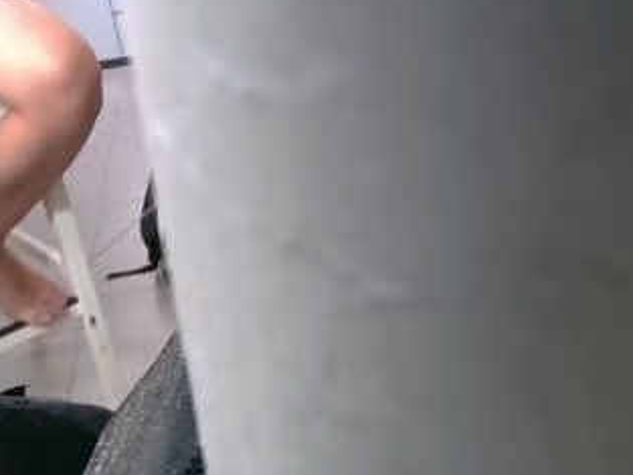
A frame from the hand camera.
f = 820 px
The distance between the lens and the spot at (324, 330) is 55mm.
Comparing the spot at (401, 29) with the spot at (11, 290), the nearer to the camera is the spot at (401, 29).
The distance between the lens and the spot at (312, 342) is 56mm.
In this image, the depth of the spot at (365, 417) is roughly 56mm.
